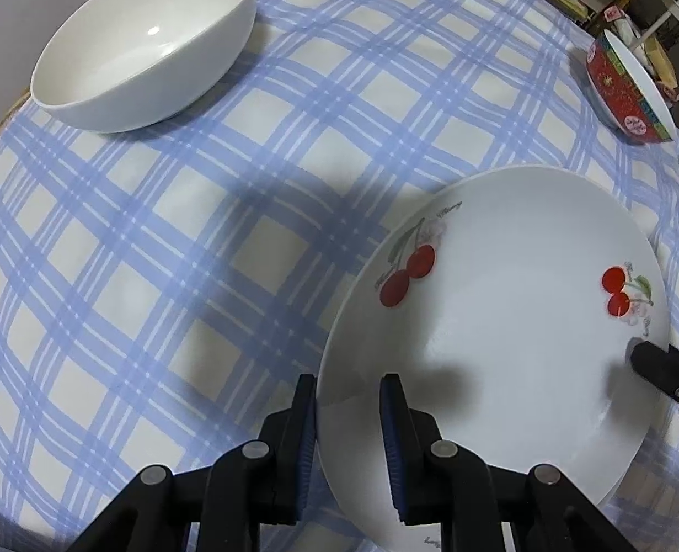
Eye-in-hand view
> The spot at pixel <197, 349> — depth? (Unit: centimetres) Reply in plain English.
The depth at the spot at pixel <197, 349> is 14.4 cm.
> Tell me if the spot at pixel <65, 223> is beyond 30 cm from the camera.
no
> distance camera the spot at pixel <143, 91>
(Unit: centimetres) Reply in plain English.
The spot at pixel <143, 91> is at a depth of 11.4 cm.
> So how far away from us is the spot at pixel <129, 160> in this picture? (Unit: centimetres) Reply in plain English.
Along the camera's viewing axis, the spot at pixel <129, 160> is 15.8 cm out.
